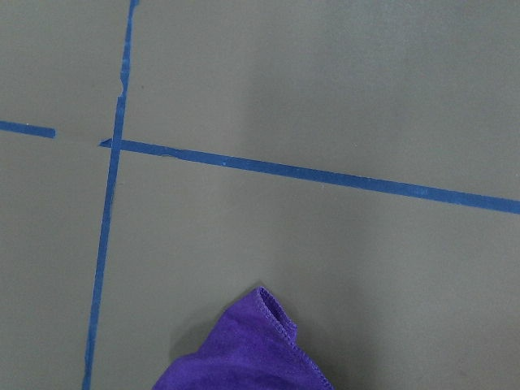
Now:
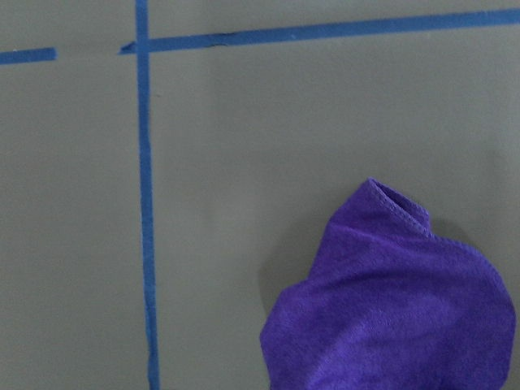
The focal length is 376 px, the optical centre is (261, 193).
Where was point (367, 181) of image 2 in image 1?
[255, 290]
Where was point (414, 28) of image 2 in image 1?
[314, 178]
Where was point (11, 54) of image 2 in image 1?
[25, 128]
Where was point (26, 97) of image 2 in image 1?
[30, 162]
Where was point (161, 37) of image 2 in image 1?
[130, 141]
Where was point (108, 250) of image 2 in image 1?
[68, 288]
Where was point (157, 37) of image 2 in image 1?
[127, 140]
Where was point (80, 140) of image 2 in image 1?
[62, 203]
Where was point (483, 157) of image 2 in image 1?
[348, 289]
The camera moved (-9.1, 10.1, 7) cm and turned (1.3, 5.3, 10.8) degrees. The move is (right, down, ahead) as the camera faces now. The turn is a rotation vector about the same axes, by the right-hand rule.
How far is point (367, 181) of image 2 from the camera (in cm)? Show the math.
Match in image 1: (255, 290)
Lens distortion: small
With the camera's turn undone = (255, 290) rotated by (-1.3, -5.3, -10.8) degrees = (239, 302)
Parallax in x = 239 - 367 = -128 px
Pixels from centre = 239 - 261 = -22 px
Depth = (focal length * move right - pixels from centre * move ahead) / parallax = (376 * (-9.1) - (-22) * 7) / (-128) = (-3421.6 - (-154)) / (-128) = -3267.6 / (-128) = 25.5 cm
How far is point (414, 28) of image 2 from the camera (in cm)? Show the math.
Match in image 1: (314, 178)
Lens distortion: small
With the camera's turn undone = (314, 178) rotated by (-1.3, -5.3, -10.8) degrees = (276, 180)
Parallax in y = 180 - 28 = 152 px
Pixels from centre = 180 - 193 = -13 px
Depth = (focal length * move down - pixels from centre * move ahead) / parallax = (376 * 10.1 - (-13) * 7) / 152 = (3797.6 - (-91)) / 152 = 3888.6 / 152 = 25.6 cm
